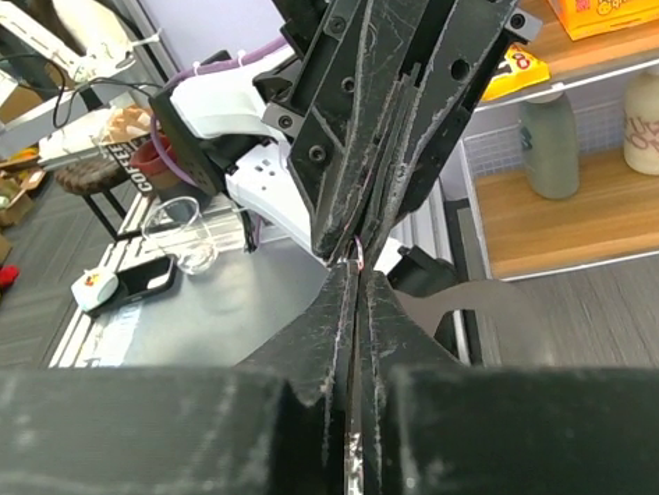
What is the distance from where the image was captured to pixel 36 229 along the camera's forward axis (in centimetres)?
289.9

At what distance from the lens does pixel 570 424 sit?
32 mm

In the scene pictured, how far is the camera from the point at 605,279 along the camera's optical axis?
592 millimetres

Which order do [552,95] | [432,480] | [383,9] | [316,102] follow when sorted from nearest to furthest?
1. [432,480]
2. [383,9]
3. [316,102]
4. [552,95]

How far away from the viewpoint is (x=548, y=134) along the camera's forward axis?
61.7cm

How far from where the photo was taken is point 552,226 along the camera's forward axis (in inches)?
25.87

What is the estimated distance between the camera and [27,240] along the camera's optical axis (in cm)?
284.8

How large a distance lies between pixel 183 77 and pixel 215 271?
378mm

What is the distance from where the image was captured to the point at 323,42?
8.48 inches

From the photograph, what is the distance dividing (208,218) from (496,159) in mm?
489

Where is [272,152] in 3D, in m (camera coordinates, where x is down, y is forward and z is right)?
(-0.097, 0.558, -0.058)

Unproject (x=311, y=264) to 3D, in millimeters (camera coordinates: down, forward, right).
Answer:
(23, 779, -25)

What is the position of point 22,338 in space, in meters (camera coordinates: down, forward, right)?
(0.356, 2.263, -1.214)

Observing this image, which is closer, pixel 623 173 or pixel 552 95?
pixel 552 95

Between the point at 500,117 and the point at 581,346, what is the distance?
31.7 cm

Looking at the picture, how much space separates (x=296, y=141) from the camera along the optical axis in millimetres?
218

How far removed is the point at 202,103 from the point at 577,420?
49.6 centimetres

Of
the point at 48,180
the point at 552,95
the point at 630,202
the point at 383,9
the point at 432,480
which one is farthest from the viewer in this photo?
the point at 48,180

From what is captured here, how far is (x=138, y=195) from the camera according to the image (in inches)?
42.66

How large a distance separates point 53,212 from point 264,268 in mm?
2556

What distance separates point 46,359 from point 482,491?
2.370 m

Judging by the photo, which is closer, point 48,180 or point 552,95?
point 552,95

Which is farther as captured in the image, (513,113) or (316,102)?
(513,113)
